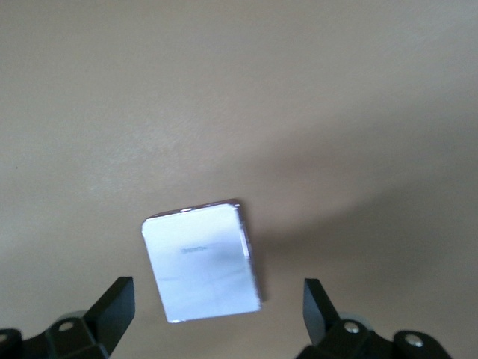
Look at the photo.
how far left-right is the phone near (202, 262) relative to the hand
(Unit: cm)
1.7 centimeters left
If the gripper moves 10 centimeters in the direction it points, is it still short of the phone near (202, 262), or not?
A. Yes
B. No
B
